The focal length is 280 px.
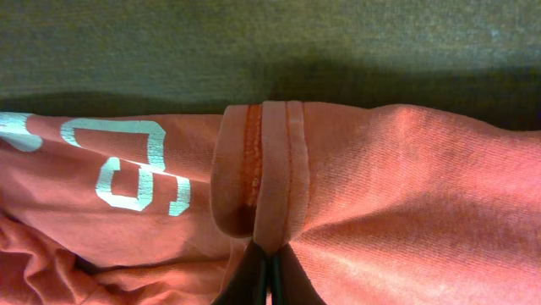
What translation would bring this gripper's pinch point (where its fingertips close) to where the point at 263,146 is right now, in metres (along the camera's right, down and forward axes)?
(-0.002, -0.037, 0.009)

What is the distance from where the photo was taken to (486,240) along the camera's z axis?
108 millimetres

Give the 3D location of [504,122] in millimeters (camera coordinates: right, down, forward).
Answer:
(102, -13, 117)

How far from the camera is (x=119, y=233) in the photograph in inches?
5.94

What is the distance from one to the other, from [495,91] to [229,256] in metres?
0.146

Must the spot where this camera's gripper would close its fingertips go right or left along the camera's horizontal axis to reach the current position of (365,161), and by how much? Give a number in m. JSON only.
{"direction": "right", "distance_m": 0.036}

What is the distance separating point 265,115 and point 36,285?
6.64 inches

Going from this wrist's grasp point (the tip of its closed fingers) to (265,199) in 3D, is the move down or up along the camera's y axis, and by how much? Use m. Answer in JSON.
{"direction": "up", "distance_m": 0.018}

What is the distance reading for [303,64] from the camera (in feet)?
0.404

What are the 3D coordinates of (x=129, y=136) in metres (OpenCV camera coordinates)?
(-0.065, -0.007, 0.127)

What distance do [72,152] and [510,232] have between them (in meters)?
0.207

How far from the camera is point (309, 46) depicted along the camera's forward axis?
12.0cm

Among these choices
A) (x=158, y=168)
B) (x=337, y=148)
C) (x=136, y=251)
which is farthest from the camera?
(x=136, y=251)

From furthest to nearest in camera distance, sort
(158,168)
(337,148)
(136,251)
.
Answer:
(136,251)
(158,168)
(337,148)

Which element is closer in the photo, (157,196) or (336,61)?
(336,61)

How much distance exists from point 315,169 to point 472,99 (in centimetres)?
7.7

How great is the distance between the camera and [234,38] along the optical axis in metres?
0.125

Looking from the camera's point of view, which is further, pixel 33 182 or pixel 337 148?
pixel 33 182

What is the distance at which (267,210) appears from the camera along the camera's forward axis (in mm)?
95

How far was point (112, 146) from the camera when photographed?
5.06 inches

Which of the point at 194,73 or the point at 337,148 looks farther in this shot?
the point at 194,73

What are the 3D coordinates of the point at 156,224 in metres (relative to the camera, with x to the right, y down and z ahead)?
(-0.060, 0.039, 0.147)

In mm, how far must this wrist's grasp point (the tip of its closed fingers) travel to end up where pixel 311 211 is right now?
23

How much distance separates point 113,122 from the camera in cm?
13.1

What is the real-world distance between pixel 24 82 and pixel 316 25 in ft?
0.524

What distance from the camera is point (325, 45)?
0.391ft

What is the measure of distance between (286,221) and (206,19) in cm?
9.5
